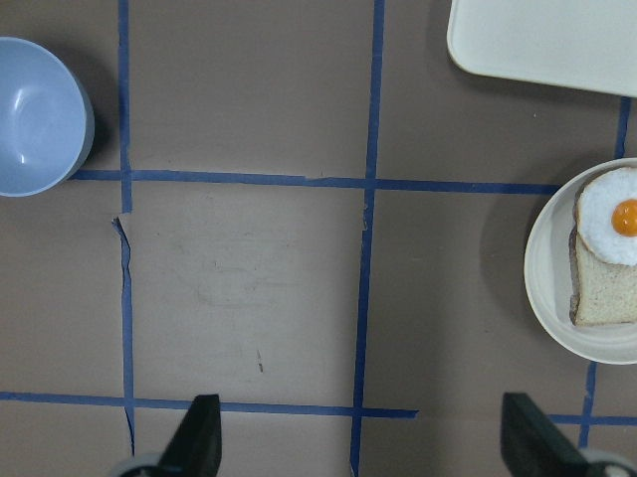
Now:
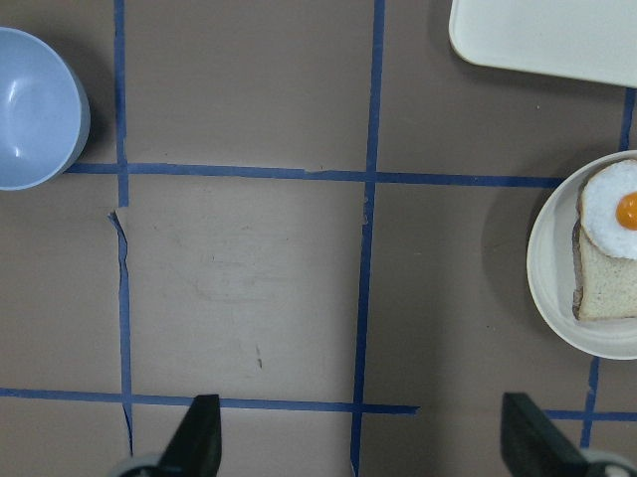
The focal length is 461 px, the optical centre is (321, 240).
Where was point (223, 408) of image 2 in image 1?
[224, 412]
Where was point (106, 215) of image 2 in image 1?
[110, 221]
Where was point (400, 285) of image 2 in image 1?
[399, 291]
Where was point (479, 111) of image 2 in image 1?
[477, 120]
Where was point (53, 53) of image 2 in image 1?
[59, 62]
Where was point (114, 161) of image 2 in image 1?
[118, 168]
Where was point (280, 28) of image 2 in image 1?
[281, 38]
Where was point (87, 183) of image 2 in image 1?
[90, 189]
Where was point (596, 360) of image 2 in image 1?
[593, 365]
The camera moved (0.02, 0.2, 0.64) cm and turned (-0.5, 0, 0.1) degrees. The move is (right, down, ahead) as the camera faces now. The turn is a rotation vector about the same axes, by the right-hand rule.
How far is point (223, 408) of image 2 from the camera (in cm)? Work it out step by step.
Match in image 1: (224, 412)
Lens distortion: small
Without the rotation = (224, 412) rotated by (0.5, 0, -0.1) degrees = (225, 408)
Shift in x = 225 - 223 = 2 px, too small to triangulate
Depth ≈ 48.2 cm
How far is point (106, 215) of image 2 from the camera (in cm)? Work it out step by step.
Match in image 1: (110, 221)
Lens distortion: small
Without the rotation = (110, 221) rotated by (0.5, 0, -0.1) degrees = (110, 217)
Shift in x = 110 - 106 = 4 px, too small to triangulate
Depth ≈ 45.5 cm
